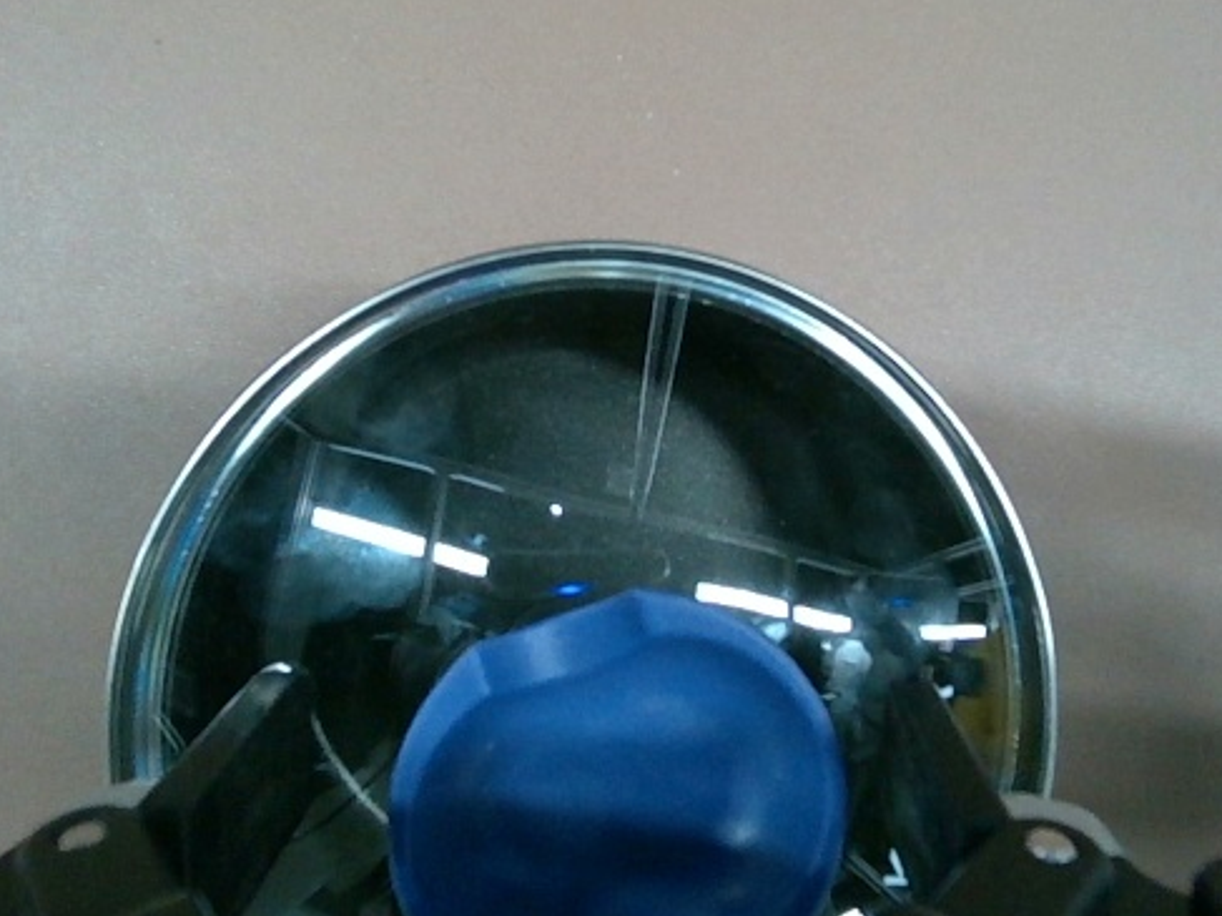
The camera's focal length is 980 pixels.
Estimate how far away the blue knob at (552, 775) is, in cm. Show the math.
Actual size ≈ 5.9 cm
Edges: (395, 775), (841, 775)
Size in the image = 841 − 395 = 446 px
Depth = focal length × actual size / size in the image = 980 × 5.9 / 446 = 13.0 cm
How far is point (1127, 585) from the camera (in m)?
0.278
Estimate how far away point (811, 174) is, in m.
0.274
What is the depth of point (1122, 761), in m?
0.275
